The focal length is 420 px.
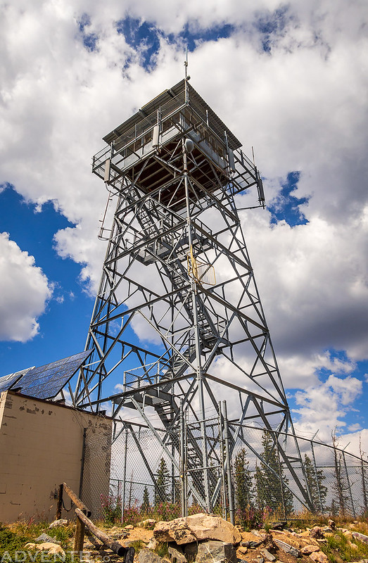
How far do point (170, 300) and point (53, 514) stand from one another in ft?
37.4

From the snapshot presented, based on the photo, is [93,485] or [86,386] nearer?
[93,485]

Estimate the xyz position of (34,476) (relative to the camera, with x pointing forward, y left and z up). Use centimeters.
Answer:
(1220, 437, -572)

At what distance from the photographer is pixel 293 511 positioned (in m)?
12.0

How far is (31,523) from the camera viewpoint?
423 inches

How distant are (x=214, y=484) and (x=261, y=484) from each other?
11.8 feet

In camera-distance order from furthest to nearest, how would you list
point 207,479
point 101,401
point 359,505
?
point 101,401
point 359,505
point 207,479

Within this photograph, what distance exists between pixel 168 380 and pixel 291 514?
5552 mm

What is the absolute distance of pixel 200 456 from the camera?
13977mm

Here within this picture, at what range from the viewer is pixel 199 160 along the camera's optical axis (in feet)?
68.8

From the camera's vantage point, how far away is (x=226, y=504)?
952cm

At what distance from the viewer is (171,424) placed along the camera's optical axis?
49.1 ft

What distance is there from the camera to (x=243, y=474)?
35.6ft

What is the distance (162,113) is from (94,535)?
59.4 feet

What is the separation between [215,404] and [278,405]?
11.1 ft

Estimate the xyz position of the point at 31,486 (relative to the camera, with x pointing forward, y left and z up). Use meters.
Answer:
(12.00, 4.40, -5.91)

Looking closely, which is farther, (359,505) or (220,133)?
(220,133)

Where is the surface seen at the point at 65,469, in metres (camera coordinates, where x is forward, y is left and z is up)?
(13.23, 3.77, -5.98)

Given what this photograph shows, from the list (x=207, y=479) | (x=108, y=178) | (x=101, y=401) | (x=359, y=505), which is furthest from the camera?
(x=108, y=178)

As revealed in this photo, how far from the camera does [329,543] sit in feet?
30.8

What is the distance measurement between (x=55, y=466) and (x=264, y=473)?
637 cm

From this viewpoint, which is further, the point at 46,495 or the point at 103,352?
the point at 103,352

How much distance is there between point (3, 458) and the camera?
11523mm
